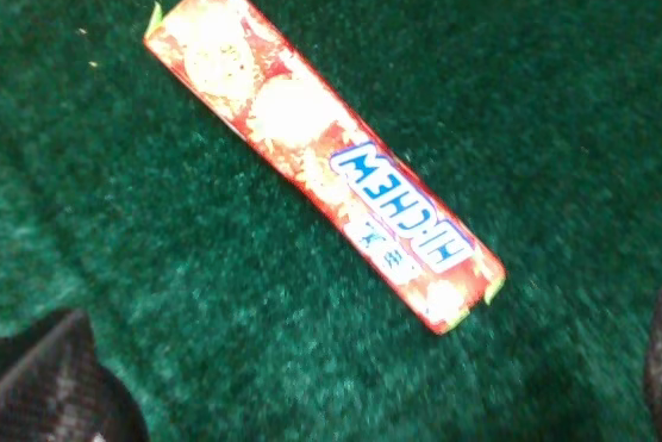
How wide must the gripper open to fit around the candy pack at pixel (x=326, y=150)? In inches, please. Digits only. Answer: 1.1
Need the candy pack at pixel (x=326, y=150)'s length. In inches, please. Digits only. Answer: 4.9
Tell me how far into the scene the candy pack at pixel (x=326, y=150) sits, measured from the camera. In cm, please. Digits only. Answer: 21.0
